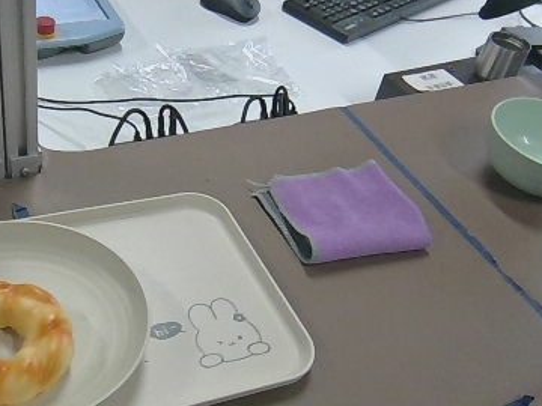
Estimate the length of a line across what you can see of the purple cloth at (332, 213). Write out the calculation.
True size: about 13.3 cm
Edge pixels: (276, 221), (412, 203)
Apparent size = sqrt((412 - 276)^2 + (221 - 203)^2) = 137 px
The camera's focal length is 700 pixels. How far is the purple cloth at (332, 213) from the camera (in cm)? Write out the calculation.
Distance from the camera = focal length * true size / apparent size = 700 * 13.3 / 137 = 68.0 cm
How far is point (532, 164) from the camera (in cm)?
68.8
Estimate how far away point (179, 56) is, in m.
1.06
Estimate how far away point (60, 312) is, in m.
0.52
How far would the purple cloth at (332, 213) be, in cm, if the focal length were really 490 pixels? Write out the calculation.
Distance from the camera = focal length * true size / apparent size = 490 * 13.3 / 137 = 47.6 cm
